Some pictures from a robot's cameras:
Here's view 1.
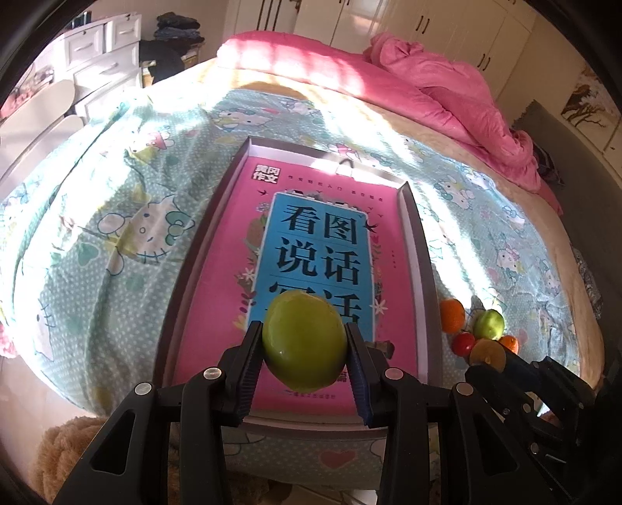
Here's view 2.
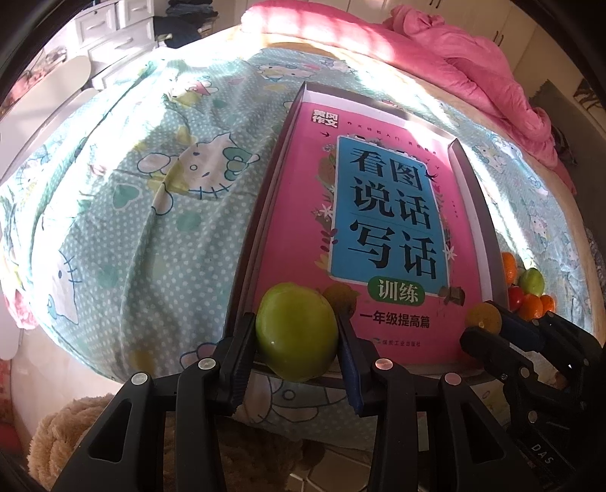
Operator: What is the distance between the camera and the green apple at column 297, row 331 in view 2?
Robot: 9.4 centimetres.
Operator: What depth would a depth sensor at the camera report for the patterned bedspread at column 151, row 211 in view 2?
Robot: 15.1 centimetres.
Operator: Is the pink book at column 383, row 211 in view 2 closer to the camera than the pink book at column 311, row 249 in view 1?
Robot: Yes.
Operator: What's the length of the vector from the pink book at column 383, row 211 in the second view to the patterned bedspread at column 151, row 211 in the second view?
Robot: 19.0 centimetres.
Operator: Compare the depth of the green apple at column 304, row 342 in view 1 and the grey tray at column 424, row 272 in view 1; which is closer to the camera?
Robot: The green apple.
